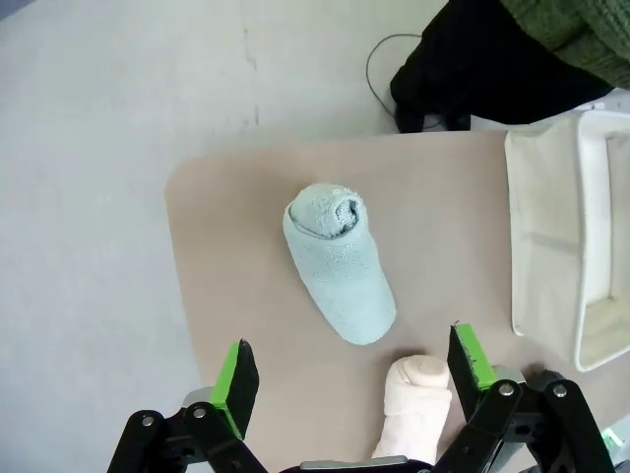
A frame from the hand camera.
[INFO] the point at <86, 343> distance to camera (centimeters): 130
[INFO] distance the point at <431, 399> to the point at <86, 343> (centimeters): 149
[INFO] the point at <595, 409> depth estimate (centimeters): 48
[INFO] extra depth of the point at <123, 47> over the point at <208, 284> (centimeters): 73
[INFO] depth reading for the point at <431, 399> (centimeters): 36
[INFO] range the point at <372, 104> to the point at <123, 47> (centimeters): 101
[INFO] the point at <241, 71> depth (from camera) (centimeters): 117
